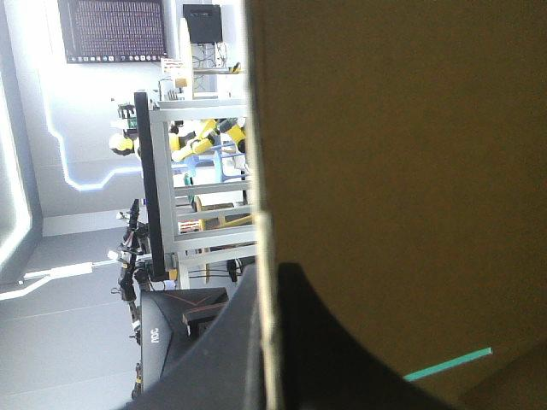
### Please compute the straight-line distance between the point at x=162, y=329 and the point at x=135, y=169. In m, please. Tell me briefly.
Somewhere around 3.63 meters.

### Depth to the point at x=98, y=194, please. In m, please. Tell me briefly.
4.81 meters, roughly.

### Work out how far the point at x=247, y=259 is from the camera's viewpoint. In m, please. Tell me briefly.
Estimated at 2.28 meters.

### depth of the point at x=135, y=169
In m, please. Tell me briefly.
I'd say 4.87 meters.

### If you measured straight from the point at x=63, y=37 to the point at x=98, y=194 with a ruler, what would you get in m? Tell me briefly.
Best guess: 1.69 meters.

### Let me know the depth of the point at x=124, y=255. In m, please. Tell me briefly.
About 1.80 meters from the camera.

### Between the point at x=127, y=287 and the point at x=124, y=255, how far is it in m? Tell me briefly.
approx 0.14 meters

